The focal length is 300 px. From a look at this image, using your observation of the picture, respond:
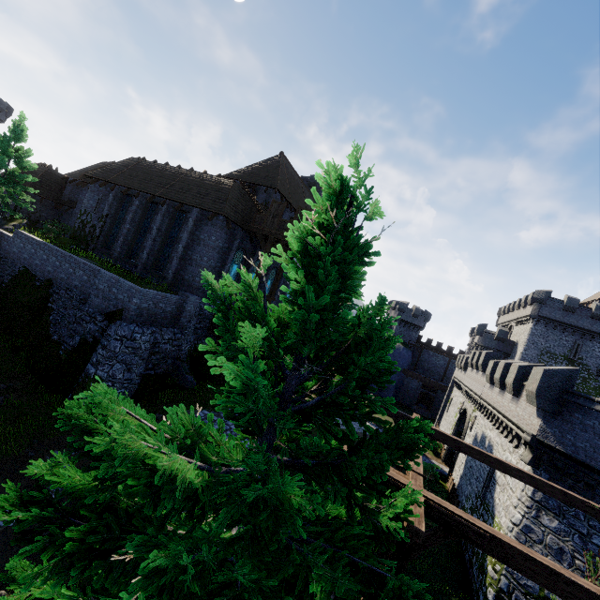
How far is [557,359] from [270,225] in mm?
42444

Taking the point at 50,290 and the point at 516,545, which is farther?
the point at 50,290

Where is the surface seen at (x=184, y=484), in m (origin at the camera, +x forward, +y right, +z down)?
(2.02, -0.78, 1.24)

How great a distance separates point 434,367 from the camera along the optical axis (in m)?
57.9

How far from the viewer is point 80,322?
16.7 metres

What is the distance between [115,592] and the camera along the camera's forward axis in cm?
404

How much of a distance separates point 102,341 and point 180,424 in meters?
15.4

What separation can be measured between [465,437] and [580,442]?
16.3m

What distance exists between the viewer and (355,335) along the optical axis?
3332mm

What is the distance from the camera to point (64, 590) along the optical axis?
150 inches

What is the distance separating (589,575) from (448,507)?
27.3 ft

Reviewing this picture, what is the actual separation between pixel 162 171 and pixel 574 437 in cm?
3060

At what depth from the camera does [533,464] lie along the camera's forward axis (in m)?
13.6

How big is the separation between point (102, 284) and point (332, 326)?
18178 millimetres

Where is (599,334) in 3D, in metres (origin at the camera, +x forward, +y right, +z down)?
(38.09, 38.03, 4.35)

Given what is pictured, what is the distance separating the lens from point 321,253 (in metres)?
3.03

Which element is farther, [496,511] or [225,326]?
[496,511]

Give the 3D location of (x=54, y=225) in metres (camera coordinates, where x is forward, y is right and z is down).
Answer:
(28.02, -22.89, -6.96)

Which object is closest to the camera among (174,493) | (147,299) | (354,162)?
(174,493)

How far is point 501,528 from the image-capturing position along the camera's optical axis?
14.5 m

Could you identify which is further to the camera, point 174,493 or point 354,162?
point 354,162

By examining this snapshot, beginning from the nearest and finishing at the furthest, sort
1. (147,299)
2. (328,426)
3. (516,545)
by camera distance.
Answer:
(328,426), (516,545), (147,299)

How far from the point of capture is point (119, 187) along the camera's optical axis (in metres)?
24.5
